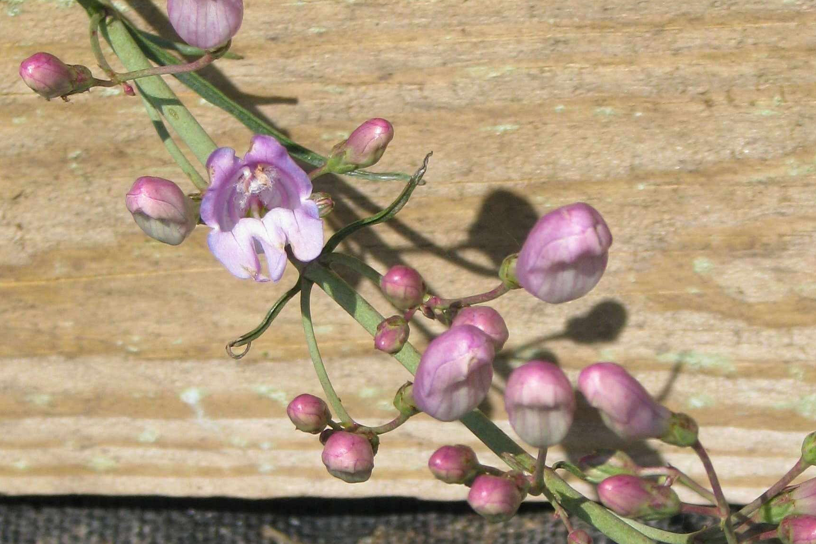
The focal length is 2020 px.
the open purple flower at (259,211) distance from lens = 0.36 metres
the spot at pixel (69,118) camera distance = 0.42 metres
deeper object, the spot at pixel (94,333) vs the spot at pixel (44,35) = the spot at pixel (94,333)
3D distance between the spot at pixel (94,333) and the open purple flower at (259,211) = 0.12 metres
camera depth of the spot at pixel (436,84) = 0.40 metres
